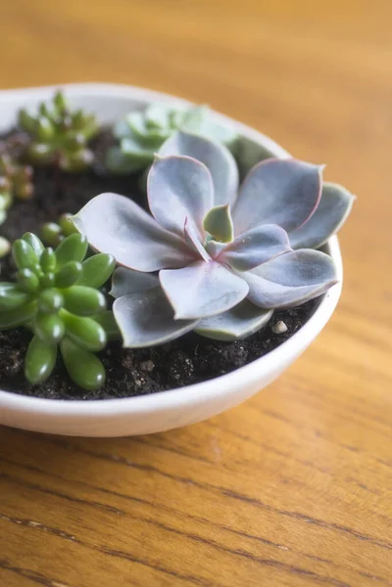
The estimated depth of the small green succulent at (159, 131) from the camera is 45.0 centimeters.
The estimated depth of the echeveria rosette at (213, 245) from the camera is 38.1 centimeters.
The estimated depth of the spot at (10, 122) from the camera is 48.7 centimeters.
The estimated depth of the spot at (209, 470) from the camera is 40.3 centimeters.
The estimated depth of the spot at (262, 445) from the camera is 41.5 centimeters.
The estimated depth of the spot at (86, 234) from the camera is 37.3 centimeters.
